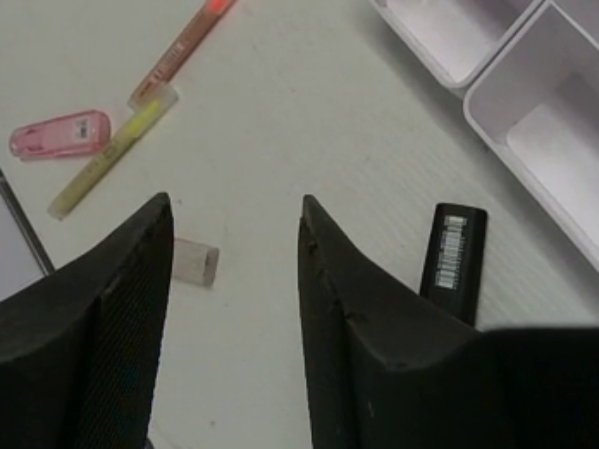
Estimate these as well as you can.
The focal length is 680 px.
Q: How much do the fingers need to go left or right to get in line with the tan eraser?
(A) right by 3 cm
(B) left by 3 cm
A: B
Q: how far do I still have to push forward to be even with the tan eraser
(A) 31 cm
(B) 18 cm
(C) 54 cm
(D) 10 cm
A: D
